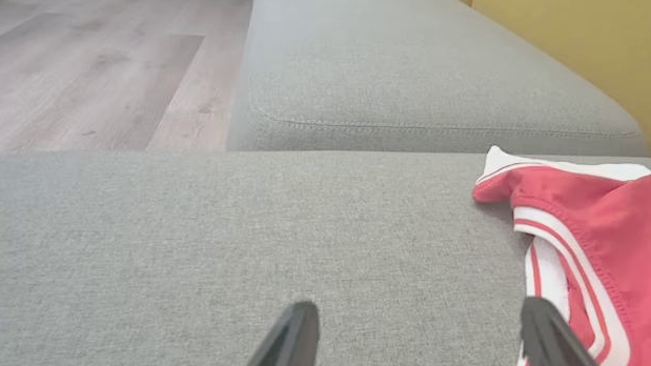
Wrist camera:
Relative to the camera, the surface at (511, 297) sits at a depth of twenty-six centimetres.
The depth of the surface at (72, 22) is two hundred forty-six centimetres.
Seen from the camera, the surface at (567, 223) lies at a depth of twenty-seven centimetres.
